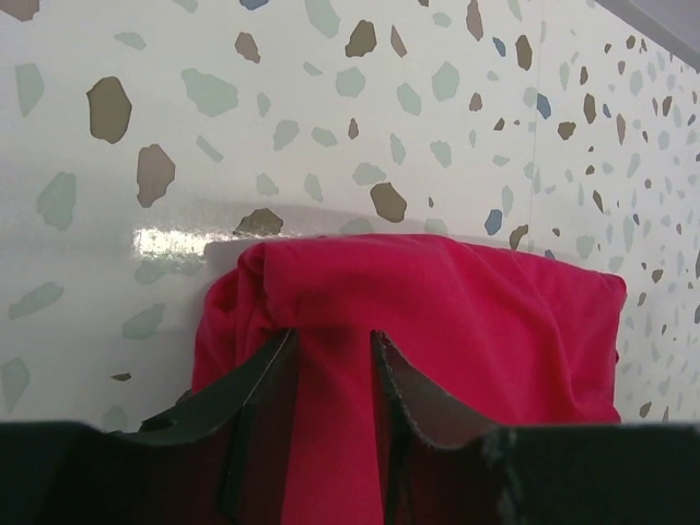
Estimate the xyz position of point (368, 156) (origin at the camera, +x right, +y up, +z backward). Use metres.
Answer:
(0.005, 0.048, -0.186)

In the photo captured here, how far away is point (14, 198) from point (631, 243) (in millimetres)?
357

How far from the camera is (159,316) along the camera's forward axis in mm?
144

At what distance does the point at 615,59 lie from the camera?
28.9 centimetres

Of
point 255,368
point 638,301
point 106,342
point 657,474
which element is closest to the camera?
point 657,474

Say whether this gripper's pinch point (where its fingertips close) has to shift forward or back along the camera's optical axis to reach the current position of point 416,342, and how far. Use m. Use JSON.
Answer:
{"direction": "forward", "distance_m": 0.032}

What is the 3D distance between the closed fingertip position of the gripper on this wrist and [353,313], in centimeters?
2.0

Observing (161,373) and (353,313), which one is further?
(353,313)

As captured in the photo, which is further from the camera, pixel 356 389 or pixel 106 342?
pixel 356 389

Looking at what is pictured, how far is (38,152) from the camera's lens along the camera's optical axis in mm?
125

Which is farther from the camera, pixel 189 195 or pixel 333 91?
pixel 333 91

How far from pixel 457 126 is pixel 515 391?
13.6 cm

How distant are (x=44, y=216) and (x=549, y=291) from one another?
0.230 metres

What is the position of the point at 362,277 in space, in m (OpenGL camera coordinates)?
(0.002, -0.004, -0.165)

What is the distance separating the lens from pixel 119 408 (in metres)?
0.139

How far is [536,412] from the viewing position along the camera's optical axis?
0.727ft

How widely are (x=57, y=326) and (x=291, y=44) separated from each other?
0.424 ft

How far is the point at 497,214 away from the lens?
23.2 cm

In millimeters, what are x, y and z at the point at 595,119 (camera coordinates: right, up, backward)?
(158, 97, -279)

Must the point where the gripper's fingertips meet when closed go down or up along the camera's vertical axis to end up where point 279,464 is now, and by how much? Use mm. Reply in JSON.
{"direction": "down", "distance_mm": 25}

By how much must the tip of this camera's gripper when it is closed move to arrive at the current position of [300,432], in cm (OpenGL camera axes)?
(-1.3, -3.8, -1.1)

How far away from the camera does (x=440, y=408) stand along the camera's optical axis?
8.0 cm

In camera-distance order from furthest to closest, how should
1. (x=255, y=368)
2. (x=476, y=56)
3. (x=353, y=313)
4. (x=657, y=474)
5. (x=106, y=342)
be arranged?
(x=476, y=56) > (x=353, y=313) > (x=106, y=342) > (x=255, y=368) > (x=657, y=474)

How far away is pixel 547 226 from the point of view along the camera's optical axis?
0.257 metres

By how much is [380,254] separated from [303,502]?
9.9 centimetres

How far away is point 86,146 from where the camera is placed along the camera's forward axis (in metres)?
0.131
